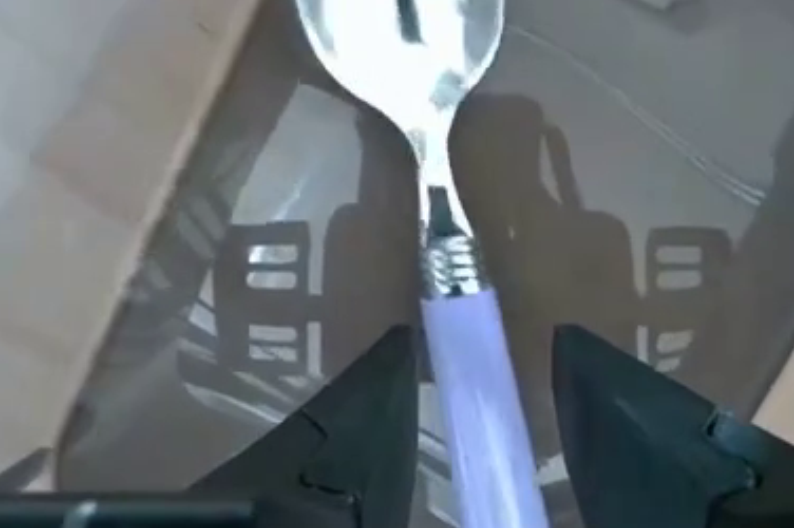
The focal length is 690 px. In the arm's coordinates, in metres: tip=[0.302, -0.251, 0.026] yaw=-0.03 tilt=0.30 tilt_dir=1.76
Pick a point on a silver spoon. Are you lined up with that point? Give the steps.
Silver spoon: pixel (431, 60)
Going straight down, the gripper lands at: (495, 343)
Gap right in the image ≈ -0.011 m
Gap up in the image ≈ 0.046 m
Image right, in the arm's axes = (cos(yaw), sin(yaw)) = (cos(-0.03), sin(-0.03)) = (1.000, -0.030)
Image up, in the arm's axes = (-sin(yaw), cos(yaw)) = (0.030, 1.000)
Move = gap right · image right + gap up · image up = -0.011 · (1.000, -0.030) + 0.046 · (0.030, 1.000) = (-0.010, 0.046) m
Goal = tip + move = (0.302, -0.251) + (-0.010, 0.046) = (0.292, -0.205) m
Length of the move = √((-0.010)² + 0.046²) = 0.047 m
Lined up (within 0.02 m)? 0.047 ≥ 0.02, so no
